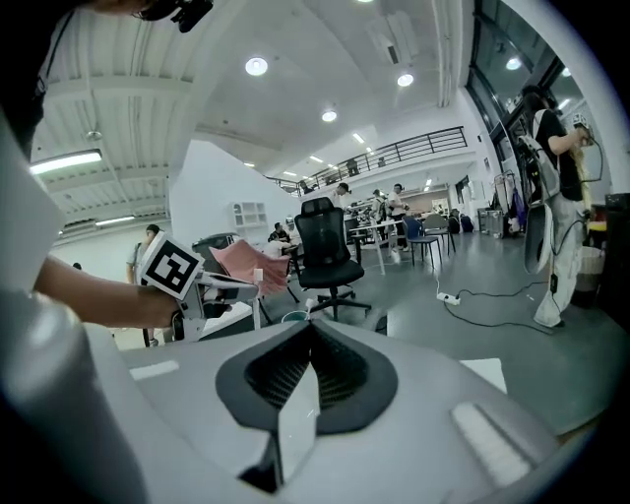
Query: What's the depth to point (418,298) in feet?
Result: 4.1
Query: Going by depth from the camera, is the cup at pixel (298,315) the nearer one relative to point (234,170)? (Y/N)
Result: Y.
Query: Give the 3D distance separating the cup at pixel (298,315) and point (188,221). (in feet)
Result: 8.9
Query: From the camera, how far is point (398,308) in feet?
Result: 4.0
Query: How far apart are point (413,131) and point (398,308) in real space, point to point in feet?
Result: 20.3
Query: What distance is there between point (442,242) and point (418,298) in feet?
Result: 9.0
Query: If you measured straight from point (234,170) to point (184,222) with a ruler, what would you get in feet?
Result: 6.9
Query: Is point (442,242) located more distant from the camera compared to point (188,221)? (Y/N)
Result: Y.
